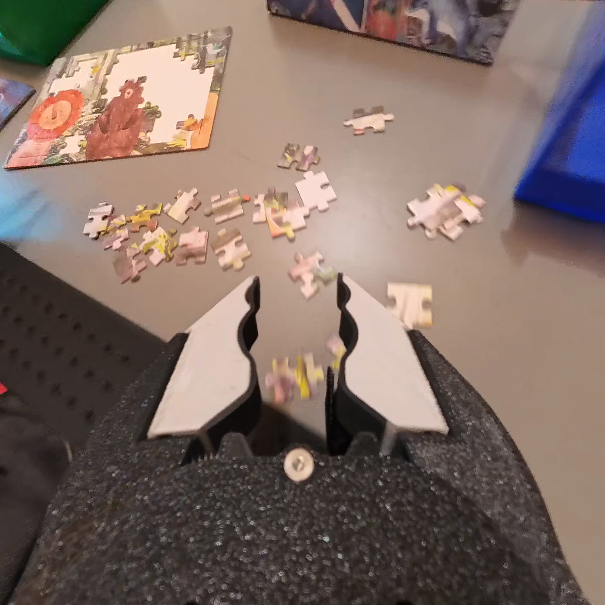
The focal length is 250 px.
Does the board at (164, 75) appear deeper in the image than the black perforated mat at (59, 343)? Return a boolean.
True
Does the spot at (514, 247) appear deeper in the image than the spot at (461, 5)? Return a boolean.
False
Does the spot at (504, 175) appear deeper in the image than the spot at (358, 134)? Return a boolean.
False
